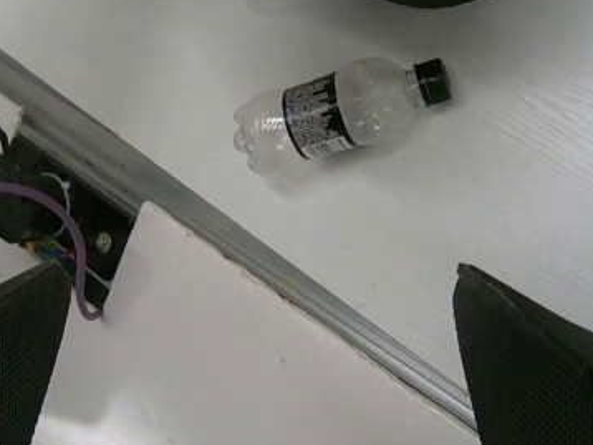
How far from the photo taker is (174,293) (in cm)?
58.5

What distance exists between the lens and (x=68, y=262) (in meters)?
0.645

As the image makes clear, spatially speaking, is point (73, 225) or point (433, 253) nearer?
point (433, 253)

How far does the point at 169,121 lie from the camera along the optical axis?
23.28 inches

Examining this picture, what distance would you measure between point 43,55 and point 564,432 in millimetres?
696

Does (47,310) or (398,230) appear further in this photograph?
(398,230)

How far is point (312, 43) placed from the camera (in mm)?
512

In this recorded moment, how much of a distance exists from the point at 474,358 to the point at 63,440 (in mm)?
631

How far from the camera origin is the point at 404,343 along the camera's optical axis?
0.479m

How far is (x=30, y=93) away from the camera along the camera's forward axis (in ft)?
2.287

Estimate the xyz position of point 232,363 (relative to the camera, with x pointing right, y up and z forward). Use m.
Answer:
(-0.054, -0.119, 0.554)

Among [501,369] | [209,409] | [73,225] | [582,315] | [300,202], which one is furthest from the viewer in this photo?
[73,225]

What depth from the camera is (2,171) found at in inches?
22.00

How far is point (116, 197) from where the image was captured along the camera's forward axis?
2.048 ft

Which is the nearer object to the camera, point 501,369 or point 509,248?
point 501,369

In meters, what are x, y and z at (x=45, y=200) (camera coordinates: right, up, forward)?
(-0.233, 0.020, 0.597)

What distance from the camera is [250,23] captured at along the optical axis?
0.542 metres

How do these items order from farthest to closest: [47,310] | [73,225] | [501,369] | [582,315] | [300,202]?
1. [73,225]
2. [300,202]
3. [582,315]
4. [47,310]
5. [501,369]

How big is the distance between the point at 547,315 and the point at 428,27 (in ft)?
1.278

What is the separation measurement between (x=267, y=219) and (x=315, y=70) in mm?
127

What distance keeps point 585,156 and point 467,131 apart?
0.257 ft

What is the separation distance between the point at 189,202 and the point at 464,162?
25.1 centimetres

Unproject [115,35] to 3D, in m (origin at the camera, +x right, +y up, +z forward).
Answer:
(-0.177, 0.183, 0.624)
